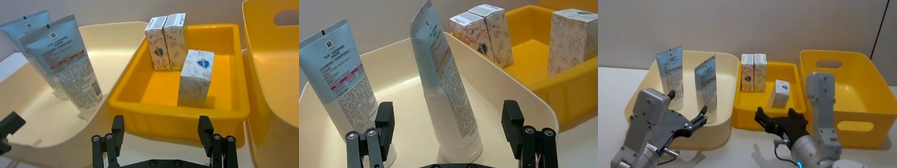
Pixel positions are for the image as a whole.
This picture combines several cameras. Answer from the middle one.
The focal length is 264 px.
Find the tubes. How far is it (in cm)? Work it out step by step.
Position in the image: (340, 76)
Edge pixels: (316, 94), (365, 69)
Apparent size = sqrt((365 - 316)**2 + (94 - 69)**2) = 55 px
Real size ~ 6.0 cm
Depth = focal length * real size / apparent size = 264 * 6.0 / 55 = 28.8 cm
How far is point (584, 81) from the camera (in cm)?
28.1
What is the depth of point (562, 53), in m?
0.34
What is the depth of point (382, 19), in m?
0.46
